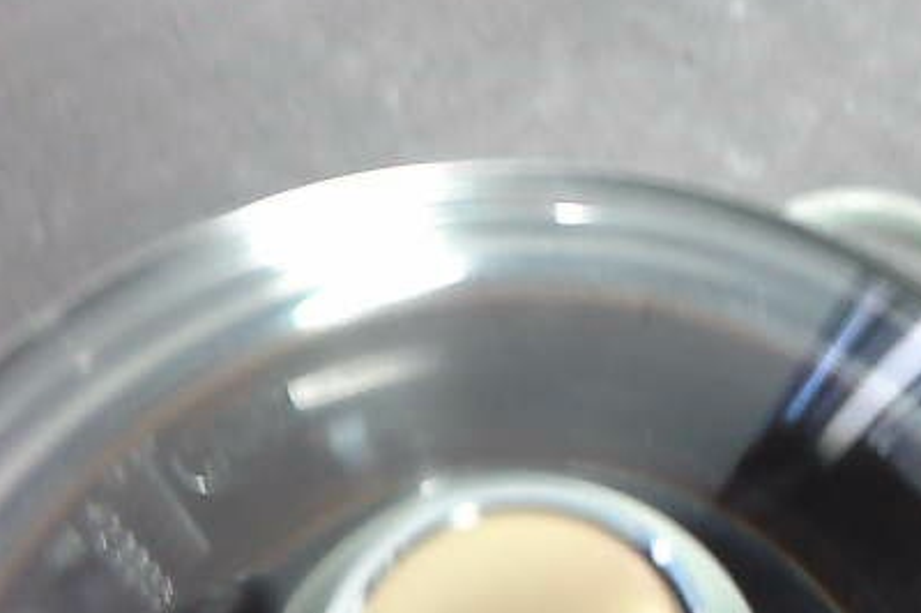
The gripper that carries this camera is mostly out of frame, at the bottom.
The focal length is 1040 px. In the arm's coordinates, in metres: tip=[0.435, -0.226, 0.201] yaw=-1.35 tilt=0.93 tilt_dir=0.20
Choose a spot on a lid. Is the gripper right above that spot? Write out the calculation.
Lid: pixel (422, 402)
Going straight down, the gripper lands at: (599, 604)
Error right in the picture ≈ -0.035 m
Error up in the picture ≈ 0.070 m
Picture right, in the arm's axes = (cos(yaw), sin(yaw)) = (cos(-1.35), sin(-1.35)) = (0.219, -0.976)
Picture up, in the arm's axes = (-sin(yaw), cos(yaw)) = (0.976, 0.219)
Move = error right × picture right + error up × picture up = -0.035 × (0.219, -0.976) + 0.070 × (0.976, 0.219) = (0.061, 0.049) m
Target = tip + move = (0.435, -0.226) + (0.061, 0.049) = (0.496, -0.177) m
Distance to move = √(0.061² + 0.049²) = 0.078 m
Lined up (within 0.02 m)? 0.078 ≥ 0.02, so no
